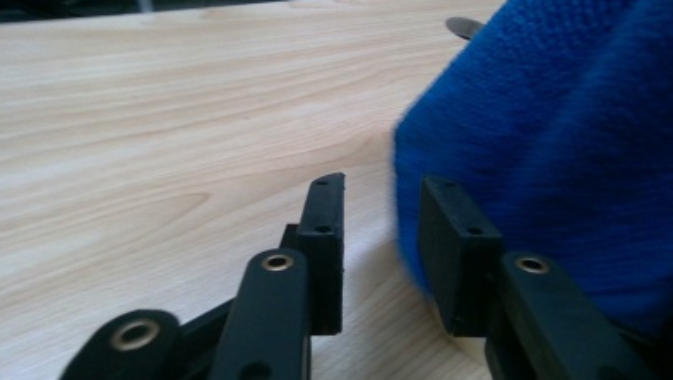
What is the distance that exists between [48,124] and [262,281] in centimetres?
17.9

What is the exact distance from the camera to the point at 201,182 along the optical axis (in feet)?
0.57

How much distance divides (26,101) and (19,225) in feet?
0.26

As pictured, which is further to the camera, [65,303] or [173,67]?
[173,67]

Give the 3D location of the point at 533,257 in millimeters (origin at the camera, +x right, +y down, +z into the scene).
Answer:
(37, 13, 69)

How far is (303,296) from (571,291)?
44 millimetres

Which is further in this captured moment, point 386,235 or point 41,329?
point 386,235

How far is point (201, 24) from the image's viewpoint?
26.5cm

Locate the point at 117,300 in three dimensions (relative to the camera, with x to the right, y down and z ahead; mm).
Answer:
(-78, 39, 133)

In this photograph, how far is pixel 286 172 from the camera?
18.6 cm

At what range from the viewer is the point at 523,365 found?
0.217ft

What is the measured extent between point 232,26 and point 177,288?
0.668ft

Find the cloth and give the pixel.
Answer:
(574, 141)

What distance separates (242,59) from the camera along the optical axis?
0.24 metres

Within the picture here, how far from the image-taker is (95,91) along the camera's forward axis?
0.20 meters

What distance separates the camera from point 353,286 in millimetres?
151

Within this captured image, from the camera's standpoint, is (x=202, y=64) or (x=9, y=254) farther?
(x=202, y=64)

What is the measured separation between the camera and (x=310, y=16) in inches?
11.83
